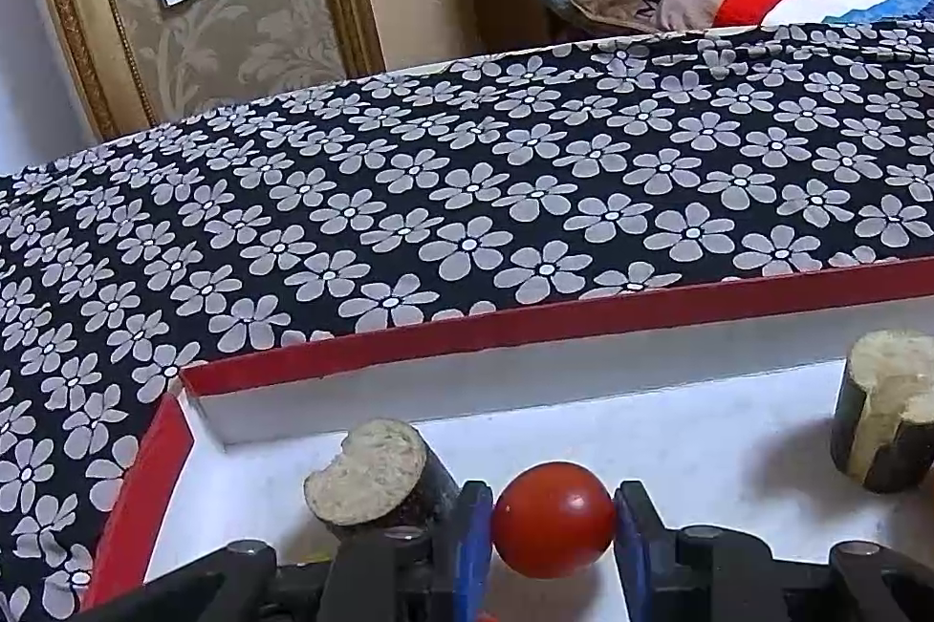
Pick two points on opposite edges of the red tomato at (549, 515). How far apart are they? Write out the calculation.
Physical size ≈ 2.4 cm
Opposite edges: (526, 470), (577, 571)
Apparent size = √((577 - 526)² + (571 - 470)²) = 113 px
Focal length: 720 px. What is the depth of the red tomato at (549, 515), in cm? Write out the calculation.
Depth = focal length × physical size / apparent size = 720 × 2.4 / 113 = 15.3 cm
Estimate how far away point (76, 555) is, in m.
0.186
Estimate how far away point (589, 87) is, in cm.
41.3
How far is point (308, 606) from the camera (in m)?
0.090
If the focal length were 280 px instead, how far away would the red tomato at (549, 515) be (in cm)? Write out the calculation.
Depth = focal length × physical size / apparent size = 280 × 2.4 / 113 = 5.9 cm
